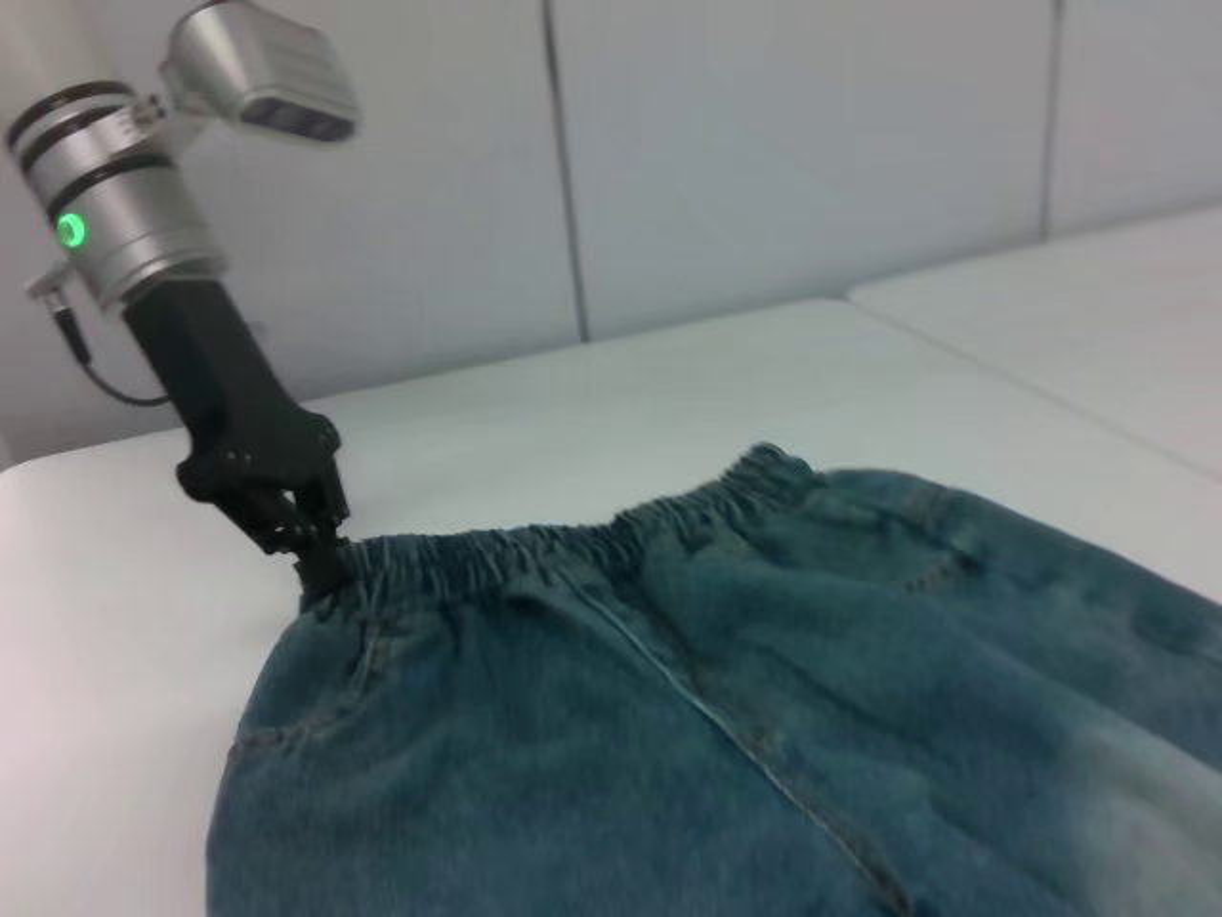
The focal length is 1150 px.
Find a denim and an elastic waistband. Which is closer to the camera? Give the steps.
Denim: at (791, 688), depth ~ 42.7 cm
Elastic waistband: at (401, 572), depth ~ 50.8 cm
Depths: 42.7 < 50.8
Closer to the camera: denim
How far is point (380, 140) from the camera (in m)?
0.765
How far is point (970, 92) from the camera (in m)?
0.886
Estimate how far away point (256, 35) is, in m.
0.481
